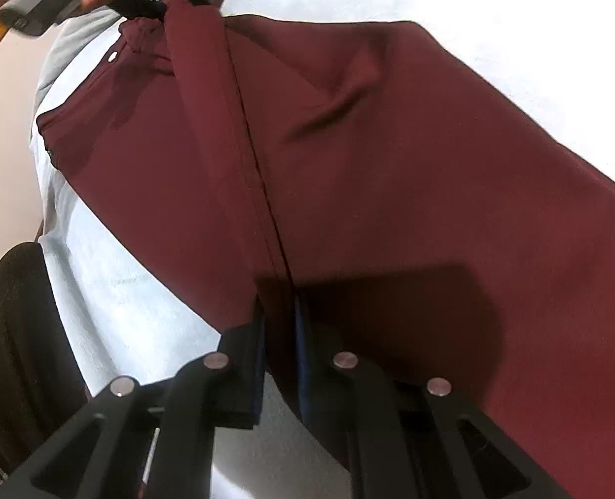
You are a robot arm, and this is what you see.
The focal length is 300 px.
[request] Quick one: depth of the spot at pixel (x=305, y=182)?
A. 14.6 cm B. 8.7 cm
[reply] A. 14.6 cm
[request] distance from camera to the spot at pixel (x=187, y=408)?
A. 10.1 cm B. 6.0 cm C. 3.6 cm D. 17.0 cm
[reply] B. 6.0 cm
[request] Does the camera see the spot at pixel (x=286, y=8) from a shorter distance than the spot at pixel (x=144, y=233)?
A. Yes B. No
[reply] B. No
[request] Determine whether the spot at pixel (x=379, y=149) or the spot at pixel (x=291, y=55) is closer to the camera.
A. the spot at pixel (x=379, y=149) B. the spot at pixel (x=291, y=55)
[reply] A. the spot at pixel (x=379, y=149)
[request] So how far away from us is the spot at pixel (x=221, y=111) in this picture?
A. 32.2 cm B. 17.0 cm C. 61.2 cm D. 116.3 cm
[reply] B. 17.0 cm
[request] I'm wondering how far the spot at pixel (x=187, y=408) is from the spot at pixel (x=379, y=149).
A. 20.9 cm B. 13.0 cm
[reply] B. 13.0 cm
